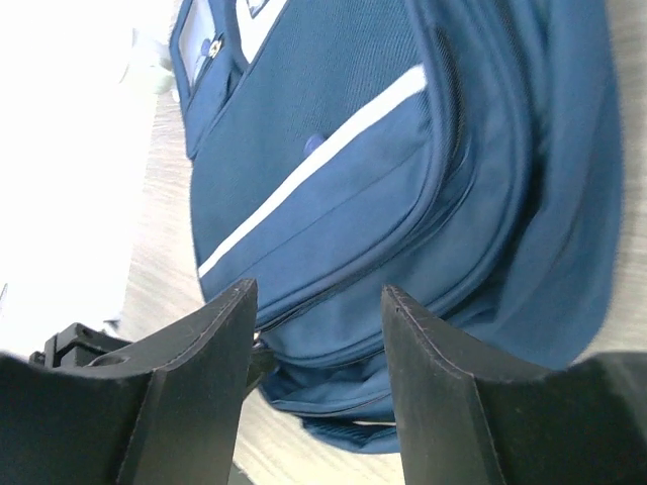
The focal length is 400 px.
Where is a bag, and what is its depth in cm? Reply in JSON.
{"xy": [423, 147], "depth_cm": 15.9}
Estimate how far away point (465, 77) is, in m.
0.156
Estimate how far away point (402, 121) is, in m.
0.165
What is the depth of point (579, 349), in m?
0.196
